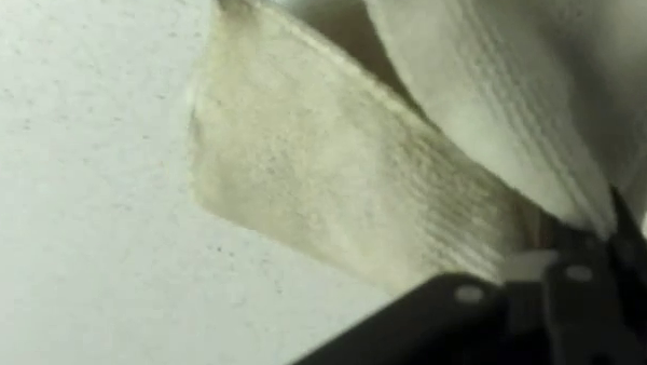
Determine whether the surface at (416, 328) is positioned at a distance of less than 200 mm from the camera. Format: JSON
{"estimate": true}
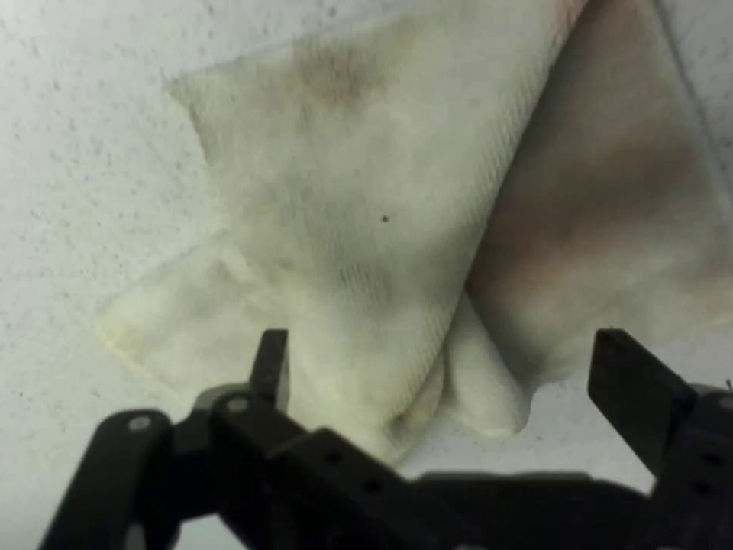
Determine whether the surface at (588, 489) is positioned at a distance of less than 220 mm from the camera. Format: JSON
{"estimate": true}
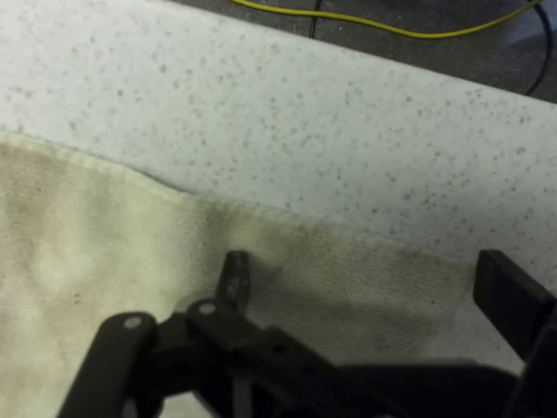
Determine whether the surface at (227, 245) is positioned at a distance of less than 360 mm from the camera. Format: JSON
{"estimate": true}
